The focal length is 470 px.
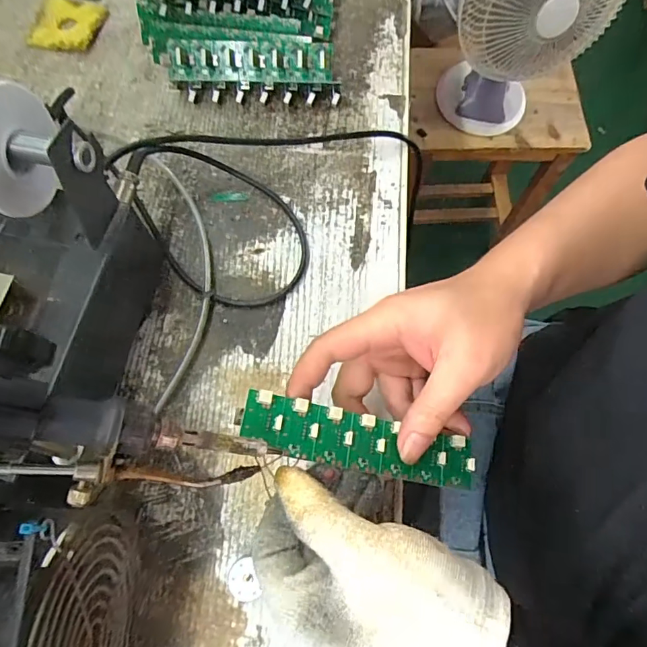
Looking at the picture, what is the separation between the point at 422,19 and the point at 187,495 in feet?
3.564

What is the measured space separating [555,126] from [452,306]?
709 millimetres

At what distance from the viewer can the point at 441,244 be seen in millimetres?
1085

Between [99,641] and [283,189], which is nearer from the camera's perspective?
[99,641]

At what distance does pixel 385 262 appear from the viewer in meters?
0.357

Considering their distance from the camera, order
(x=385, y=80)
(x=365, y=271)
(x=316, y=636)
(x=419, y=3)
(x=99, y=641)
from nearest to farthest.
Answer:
(x=316, y=636) < (x=99, y=641) < (x=365, y=271) < (x=385, y=80) < (x=419, y=3)

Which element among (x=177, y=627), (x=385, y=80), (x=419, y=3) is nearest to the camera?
(x=177, y=627)

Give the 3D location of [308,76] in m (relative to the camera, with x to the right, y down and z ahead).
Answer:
(-0.012, -0.207, 0.405)

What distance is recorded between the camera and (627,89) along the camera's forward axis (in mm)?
1262

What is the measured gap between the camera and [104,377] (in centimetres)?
32.2

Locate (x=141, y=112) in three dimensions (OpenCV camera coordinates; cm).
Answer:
(-15.2, -17.6, 40.7)

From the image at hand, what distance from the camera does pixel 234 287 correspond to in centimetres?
35.0

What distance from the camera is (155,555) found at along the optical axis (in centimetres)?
28.6

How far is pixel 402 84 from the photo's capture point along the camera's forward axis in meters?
0.415

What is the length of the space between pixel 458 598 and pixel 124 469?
0.150 metres

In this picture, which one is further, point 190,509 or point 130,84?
point 130,84

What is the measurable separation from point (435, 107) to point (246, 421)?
2.420ft

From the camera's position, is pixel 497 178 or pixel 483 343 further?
pixel 497 178

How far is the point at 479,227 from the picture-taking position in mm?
1072

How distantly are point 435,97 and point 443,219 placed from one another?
317mm

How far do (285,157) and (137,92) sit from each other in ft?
0.469

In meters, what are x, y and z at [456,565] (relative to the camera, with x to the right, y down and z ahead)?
(0.059, 0.108, 0.203)

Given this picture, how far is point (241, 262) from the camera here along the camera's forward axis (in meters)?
0.358
